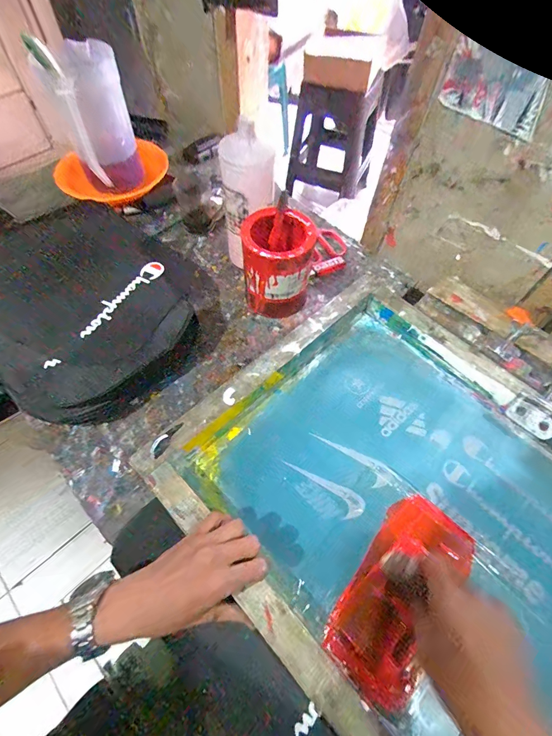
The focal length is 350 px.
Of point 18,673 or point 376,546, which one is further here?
point 376,546

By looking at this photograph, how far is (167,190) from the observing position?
0.729 m

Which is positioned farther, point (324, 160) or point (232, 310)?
point (324, 160)

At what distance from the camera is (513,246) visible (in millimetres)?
574

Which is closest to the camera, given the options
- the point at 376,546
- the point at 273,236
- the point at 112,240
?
the point at 376,546

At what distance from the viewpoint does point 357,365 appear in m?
0.566

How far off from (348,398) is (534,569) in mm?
302

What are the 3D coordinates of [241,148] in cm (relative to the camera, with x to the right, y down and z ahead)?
(-4.8, -30.9, 49.1)

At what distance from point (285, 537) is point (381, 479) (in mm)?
148

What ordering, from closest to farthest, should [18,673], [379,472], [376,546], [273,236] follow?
[18,673] → [376,546] → [379,472] → [273,236]

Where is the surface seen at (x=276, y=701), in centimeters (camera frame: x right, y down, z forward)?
(0.1, 40.2, 42.0)

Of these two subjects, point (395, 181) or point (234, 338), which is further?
point (395, 181)

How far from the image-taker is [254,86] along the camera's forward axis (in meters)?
0.850

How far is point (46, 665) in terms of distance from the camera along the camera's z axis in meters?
0.319

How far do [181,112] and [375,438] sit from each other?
3.006ft

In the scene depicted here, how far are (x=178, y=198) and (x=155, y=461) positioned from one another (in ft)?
1.844

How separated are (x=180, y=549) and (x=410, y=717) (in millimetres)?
288

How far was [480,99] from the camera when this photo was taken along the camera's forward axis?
19.01 inches

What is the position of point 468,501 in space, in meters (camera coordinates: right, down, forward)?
(0.253, 0.175, 0.457)

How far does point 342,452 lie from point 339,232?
46.5cm

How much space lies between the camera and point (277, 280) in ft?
1.719

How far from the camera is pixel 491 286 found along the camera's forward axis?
0.638 metres

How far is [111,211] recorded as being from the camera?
28.21 inches
